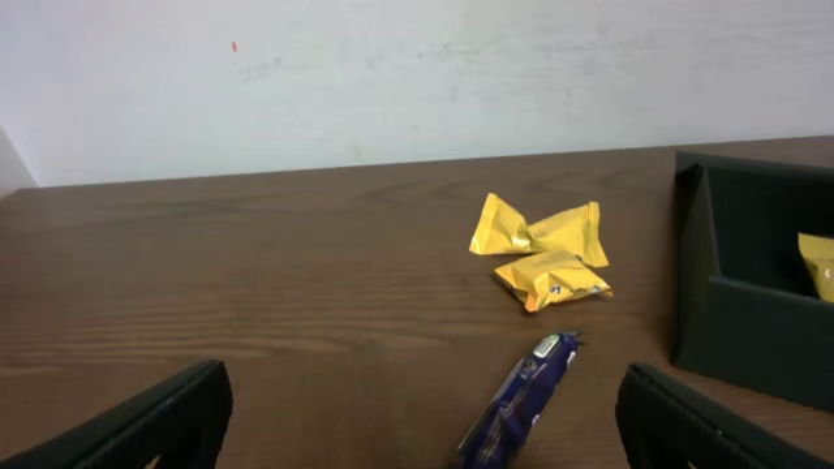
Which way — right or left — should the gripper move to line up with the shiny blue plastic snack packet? right
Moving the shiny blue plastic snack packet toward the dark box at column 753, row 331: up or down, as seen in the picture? up
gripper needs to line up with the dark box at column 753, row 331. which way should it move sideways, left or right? right
